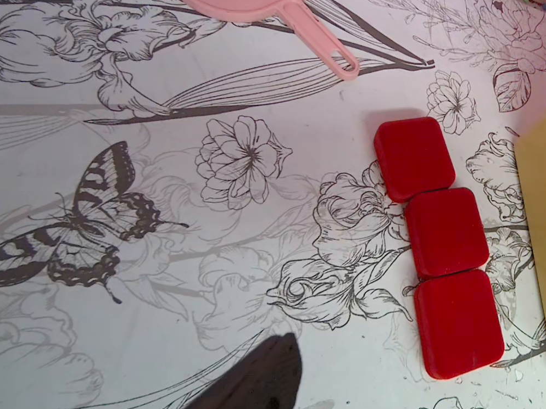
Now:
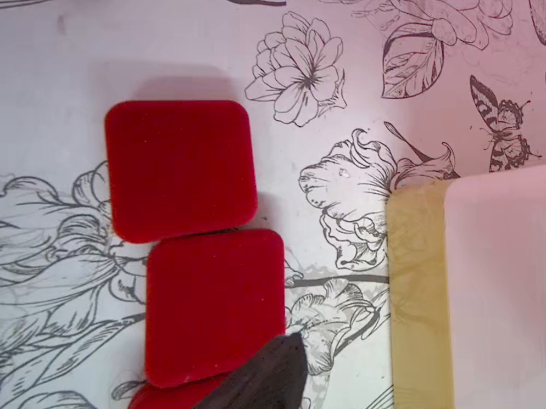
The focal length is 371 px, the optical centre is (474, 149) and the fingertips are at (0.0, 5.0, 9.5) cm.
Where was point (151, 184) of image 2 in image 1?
[403, 164]
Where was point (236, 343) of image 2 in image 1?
[464, 252]
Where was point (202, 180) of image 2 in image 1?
[426, 160]
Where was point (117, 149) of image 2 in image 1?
[384, 148]
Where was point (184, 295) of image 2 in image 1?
[432, 223]
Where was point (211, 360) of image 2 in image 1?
[455, 260]
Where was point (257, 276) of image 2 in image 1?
[466, 211]
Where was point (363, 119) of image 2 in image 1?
[492, 126]
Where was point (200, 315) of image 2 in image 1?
[442, 235]
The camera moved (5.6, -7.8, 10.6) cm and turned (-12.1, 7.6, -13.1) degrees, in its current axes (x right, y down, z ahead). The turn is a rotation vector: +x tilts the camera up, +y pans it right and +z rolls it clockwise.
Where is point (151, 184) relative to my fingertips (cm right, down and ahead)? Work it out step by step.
Same point in image 1: (403, 164)
Lens distortion: small
With the camera's turn undone = (403, 164) rotated by (12.1, -7.6, 13.1) degrees = (356, 61)
Disparity in x = 356 - 151 = 205 px
Pixels from centre = 356 - 474 = -118 px
Depth = (focal length * move right - pixels from centre * move ahead) / disparity = (371 * 5.6 - (-118) * 10.6) / 205 = (2077.6 - (-1250.8)) / 205 = 3328.4 / 205 = 16.2 cm
Right of the camera = (x - centre x) * depth / focal length = (151 - 474) * 16.2 / 371 = -14.1 cm
Down from the camera = (y - centre y) * depth / focal length = (184 - 149) * 16.2 / 371 = 1.5 cm
From the fingertips = (right, down, depth) - fingertips = (-14.1, 1.5, 16.2) - (0.0, 5.0, 9.5) = (-14.1, -3.5, 6.7) cm
Between the fingers? no
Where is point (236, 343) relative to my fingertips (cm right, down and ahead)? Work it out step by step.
Same point in image 1: (464, 252)
Lens distortion: small
With the camera's turn undone = (464, 252) rotated by (12.1, -7.6, 13.1) degrees = (402, 162)
Disparity in y = 162 - 343 = -181 px
Pixels from centre = 162 - 149 = 13 px
Depth = (focal length * move down - pixels from centre * move ahead) / disparity = (371 * (-7.8) - 13 * 10.6) / (-181) = (-2893.8 - 137.8) / (-181) = -3031.6 / (-181) = 16.7 cm
Right of the camera ~ -10.7 cm
Down from the camera ~ 8.2 cm
From the fingertips = (right, down, depth) - fingertips = (-10.7, 8.2, 16.7) - (0.0, 5.0, 9.5) = (-10.7, 3.2, 7.2) cm
Between the fingers? no
